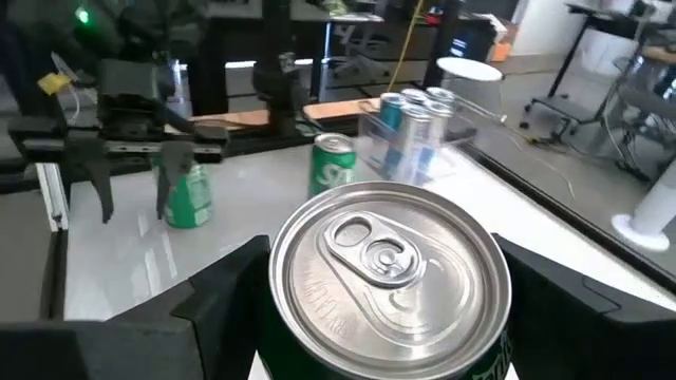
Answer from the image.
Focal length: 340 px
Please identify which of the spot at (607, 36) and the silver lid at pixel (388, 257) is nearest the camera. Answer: silver lid at pixel (388, 257)
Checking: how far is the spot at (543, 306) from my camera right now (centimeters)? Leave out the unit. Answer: 7.3
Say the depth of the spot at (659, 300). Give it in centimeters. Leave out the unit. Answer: 48.8
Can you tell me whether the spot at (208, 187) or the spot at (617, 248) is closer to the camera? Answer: spot at (208, 187)
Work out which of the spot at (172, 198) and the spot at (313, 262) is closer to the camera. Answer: spot at (313, 262)
